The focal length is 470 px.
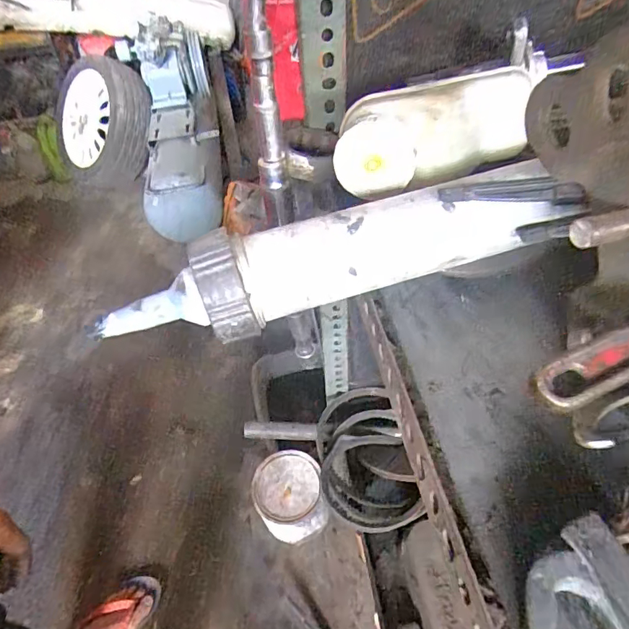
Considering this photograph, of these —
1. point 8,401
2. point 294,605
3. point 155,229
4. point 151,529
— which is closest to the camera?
point 294,605

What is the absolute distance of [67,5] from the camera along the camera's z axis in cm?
197.7

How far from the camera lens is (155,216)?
171.2cm

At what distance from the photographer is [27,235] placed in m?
2.061

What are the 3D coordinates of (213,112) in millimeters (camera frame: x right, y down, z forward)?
(-465, -932, 2158)

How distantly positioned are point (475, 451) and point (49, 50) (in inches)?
96.48

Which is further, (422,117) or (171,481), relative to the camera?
(171,481)

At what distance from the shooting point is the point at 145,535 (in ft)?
3.840

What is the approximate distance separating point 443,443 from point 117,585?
113.2 cm

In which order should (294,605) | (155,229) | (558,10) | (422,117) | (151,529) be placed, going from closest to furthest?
(422,117) < (558,10) < (294,605) < (151,529) < (155,229)

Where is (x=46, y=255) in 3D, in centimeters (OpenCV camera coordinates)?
(-112.3, -24.5, 195.9)

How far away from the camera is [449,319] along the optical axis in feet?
1.047

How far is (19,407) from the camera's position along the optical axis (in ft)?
4.664

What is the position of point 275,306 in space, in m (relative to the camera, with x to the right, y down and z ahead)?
(-0.024, -0.005, 0.283)

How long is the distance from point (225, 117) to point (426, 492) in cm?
220.7

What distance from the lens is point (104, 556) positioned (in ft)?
3.717

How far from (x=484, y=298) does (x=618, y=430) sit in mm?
114

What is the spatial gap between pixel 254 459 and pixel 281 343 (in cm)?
33.8

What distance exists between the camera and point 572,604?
199 mm

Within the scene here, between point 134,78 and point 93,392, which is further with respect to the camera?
point 134,78

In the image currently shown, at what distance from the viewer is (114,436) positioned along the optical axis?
135.2 cm

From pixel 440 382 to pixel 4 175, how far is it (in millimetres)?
2495

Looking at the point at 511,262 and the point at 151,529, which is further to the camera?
the point at 151,529
